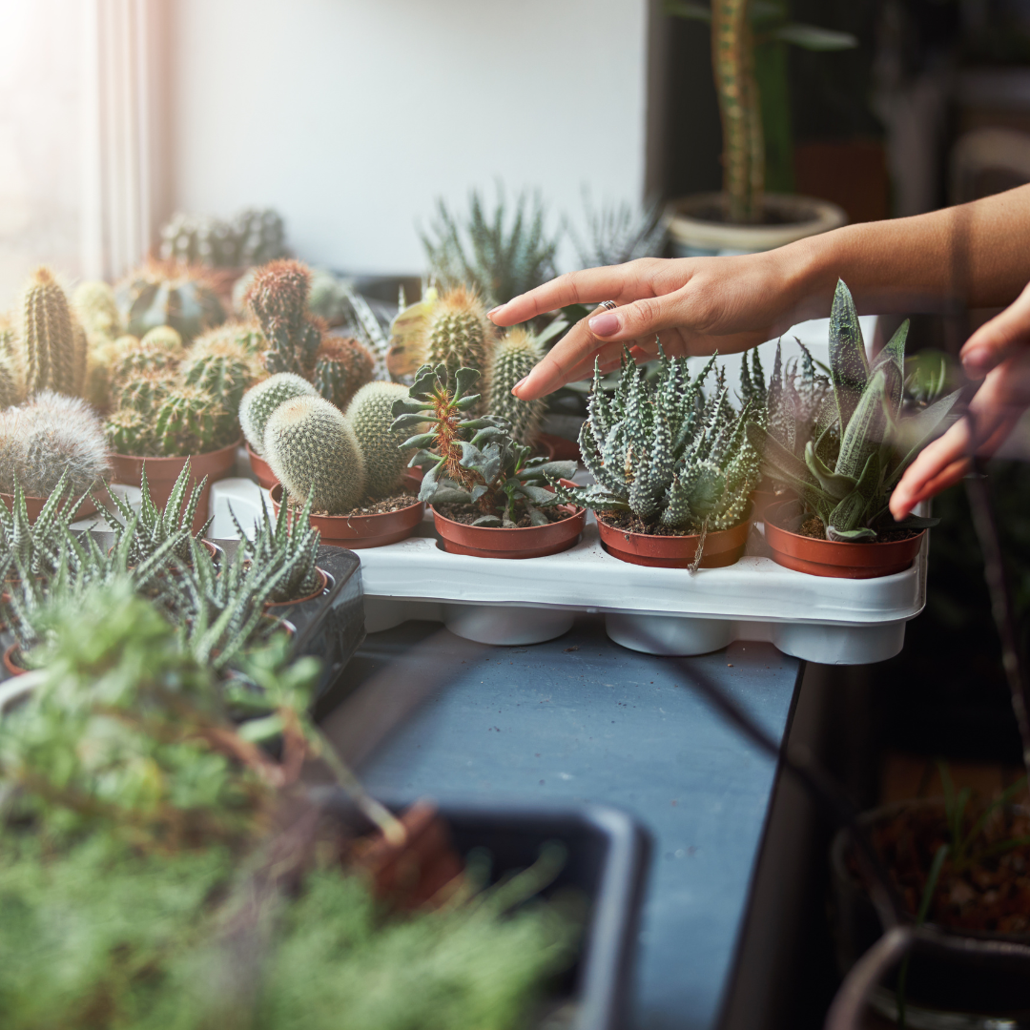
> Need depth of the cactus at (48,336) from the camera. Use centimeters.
Around 99.2 cm.
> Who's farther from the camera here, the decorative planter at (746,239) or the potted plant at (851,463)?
The decorative planter lies farther out.
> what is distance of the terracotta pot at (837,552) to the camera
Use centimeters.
83.2 cm, roughly.
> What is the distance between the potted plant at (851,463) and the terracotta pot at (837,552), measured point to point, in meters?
About 0.050 m.
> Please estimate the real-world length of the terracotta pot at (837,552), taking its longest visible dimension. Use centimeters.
Approximately 8.2 cm.
